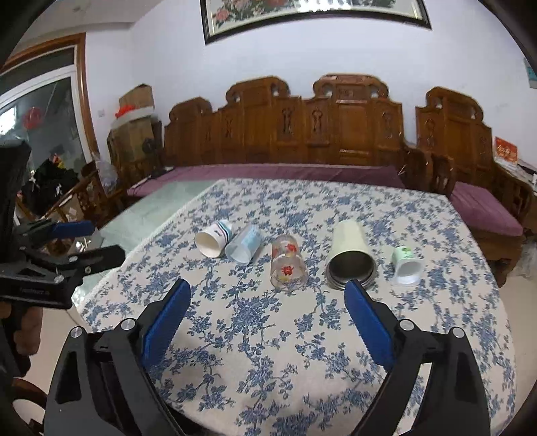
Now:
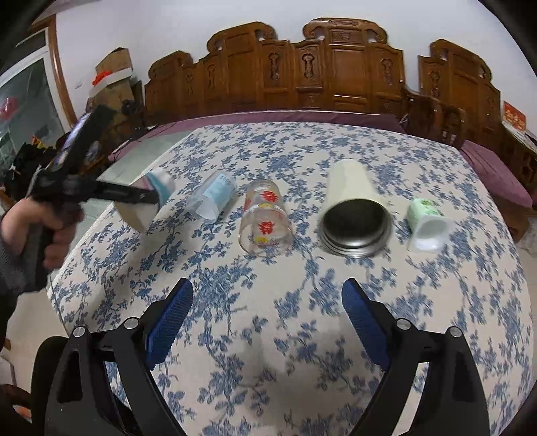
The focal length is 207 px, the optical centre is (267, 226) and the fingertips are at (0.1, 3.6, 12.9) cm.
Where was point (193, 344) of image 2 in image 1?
[234, 350]
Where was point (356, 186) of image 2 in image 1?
[351, 241]
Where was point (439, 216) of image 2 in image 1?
[416, 258]
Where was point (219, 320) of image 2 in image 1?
[255, 334]
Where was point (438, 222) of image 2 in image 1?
[414, 263]
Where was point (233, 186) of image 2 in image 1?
[261, 238]
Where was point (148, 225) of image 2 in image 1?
[187, 262]
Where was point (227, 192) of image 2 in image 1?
[257, 242]
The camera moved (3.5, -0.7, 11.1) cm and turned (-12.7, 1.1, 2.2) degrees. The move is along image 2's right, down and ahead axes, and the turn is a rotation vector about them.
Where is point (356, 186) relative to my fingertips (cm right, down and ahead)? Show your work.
Same point in image 1: (351, 241)
Lens distortion: small
With the camera's turn undone = (351, 241) rotated by (12.7, -1.1, -2.2) degrees = (347, 192)
Disparity in x = 347 − 356 = -9 px, too small to triangulate
Depth by eye ≈ 21.7 cm
Right of the camera ≈ 10.2 cm
Down from the camera ≈ -4.5 cm
From the fingertips = (right, down, depth) − fingertips = (10.2, -4.5, 21.7) − (0.1, 3.6, 12.9) = (10.1, -8.1, 8.8) cm
Between the fingers? no
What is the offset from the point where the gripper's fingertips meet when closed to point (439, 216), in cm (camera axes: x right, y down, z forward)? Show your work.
Same point in image 1: (416, 258)
Lens distortion: too large to triangulate
Depth by eye ≈ 20.1 cm
Right of the camera ≈ 22.6 cm
Down from the camera ≈ -1.3 cm
From the fingertips = (right, down, depth) − fingertips = (22.6, -1.3, 20.1) − (0.1, 3.6, 12.9) = (22.5, -4.9, 7.2) cm
Between the fingers? no
